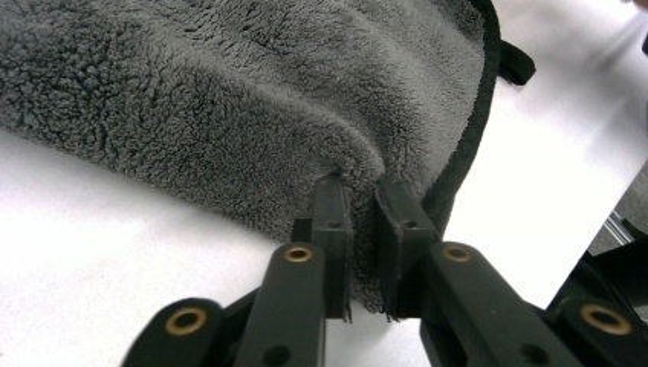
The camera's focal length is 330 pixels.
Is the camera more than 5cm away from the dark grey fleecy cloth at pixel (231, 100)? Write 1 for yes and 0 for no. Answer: 1
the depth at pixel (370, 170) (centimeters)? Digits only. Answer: 10.2
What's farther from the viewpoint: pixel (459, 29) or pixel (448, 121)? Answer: pixel (459, 29)
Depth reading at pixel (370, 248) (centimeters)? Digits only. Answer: 9.8
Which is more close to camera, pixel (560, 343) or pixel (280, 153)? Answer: pixel (560, 343)
